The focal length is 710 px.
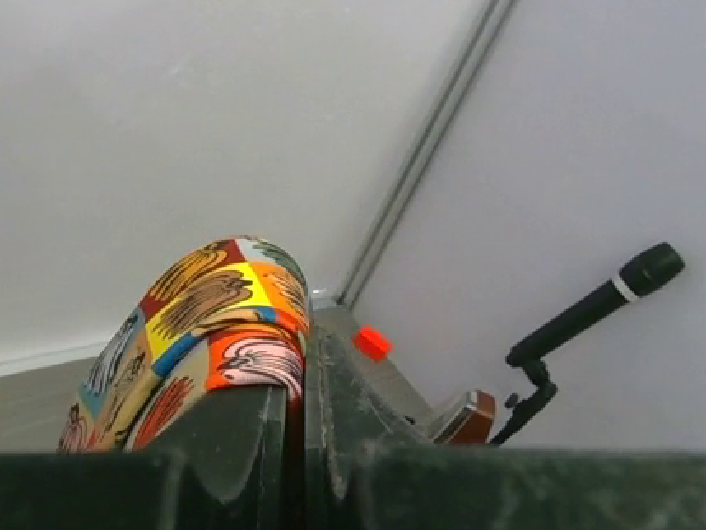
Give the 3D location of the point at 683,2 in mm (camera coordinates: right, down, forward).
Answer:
(358, -285, 785)

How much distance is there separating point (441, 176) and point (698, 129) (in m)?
0.353

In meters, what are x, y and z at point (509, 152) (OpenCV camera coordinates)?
(0.206, -0.150, 0.959)

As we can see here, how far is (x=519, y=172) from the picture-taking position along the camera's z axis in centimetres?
95.2

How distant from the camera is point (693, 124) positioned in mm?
794

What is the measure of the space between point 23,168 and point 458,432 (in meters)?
0.522

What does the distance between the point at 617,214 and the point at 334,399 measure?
83.2cm

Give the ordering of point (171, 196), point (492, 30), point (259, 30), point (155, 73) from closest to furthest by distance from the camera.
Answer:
point (155, 73), point (259, 30), point (171, 196), point (492, 30)

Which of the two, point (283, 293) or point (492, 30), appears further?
point (492, 30)

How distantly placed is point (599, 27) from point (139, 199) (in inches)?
22.68

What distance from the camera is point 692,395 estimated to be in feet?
2.708

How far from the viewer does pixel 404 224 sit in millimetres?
1103

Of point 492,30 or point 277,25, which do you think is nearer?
point 277,25

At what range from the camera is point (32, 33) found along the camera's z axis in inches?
23.23

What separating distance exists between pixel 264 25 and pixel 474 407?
463 millimetres

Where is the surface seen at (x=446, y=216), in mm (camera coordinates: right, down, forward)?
(134, -71, 1044)

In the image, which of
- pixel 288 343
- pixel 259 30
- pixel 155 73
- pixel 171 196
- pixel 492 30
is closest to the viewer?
pixel 288 343

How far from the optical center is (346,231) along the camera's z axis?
1082 millimetres

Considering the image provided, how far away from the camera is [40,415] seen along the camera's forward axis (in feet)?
2.541

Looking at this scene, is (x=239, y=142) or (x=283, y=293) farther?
(x=239, y=142)

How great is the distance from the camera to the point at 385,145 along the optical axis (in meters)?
1.005

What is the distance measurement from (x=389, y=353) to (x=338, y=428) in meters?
1.050

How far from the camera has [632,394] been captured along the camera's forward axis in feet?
2.865
